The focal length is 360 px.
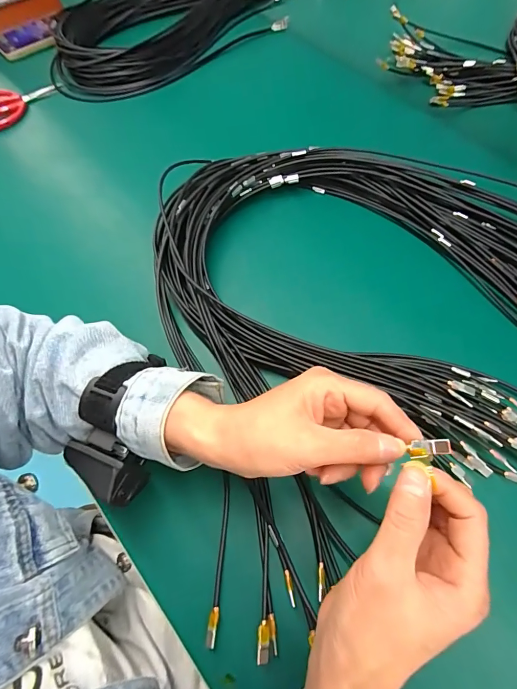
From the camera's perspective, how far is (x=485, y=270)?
14.44 inches

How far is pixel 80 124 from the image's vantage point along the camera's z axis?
2.149 ft

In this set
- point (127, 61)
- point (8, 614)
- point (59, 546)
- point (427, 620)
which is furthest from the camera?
point (127, 61)

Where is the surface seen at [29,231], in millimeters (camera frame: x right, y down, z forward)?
(-438, -225, 803)

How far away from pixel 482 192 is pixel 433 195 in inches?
2.09

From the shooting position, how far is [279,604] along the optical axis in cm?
28.2

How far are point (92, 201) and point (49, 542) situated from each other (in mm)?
667

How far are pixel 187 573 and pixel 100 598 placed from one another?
0.204 ft

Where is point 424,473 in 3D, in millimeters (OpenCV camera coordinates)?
(86, 65, 171)

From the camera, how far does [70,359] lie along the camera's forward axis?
0.956ft

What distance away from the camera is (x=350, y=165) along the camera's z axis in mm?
430

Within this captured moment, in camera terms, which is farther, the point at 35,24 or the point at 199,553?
the point at 35,24

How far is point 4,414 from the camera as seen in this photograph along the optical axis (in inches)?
11.12

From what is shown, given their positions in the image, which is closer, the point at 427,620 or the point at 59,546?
the point at 427,620

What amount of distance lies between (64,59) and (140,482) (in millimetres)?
686

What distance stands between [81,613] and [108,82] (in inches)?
27.63

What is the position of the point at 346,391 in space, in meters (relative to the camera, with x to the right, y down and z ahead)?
(0.056, 0.028, 0.208)

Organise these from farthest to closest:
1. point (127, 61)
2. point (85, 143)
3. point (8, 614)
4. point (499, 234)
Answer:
point (85, 143)
point (127, 61)
point (499, 234)
point (8, 614)

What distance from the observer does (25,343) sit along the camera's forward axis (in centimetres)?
30.4

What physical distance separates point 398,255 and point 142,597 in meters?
0.45

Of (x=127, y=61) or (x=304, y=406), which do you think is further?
(x=127, y=61)

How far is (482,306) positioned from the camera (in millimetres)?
366

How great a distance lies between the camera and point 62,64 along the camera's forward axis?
632mm
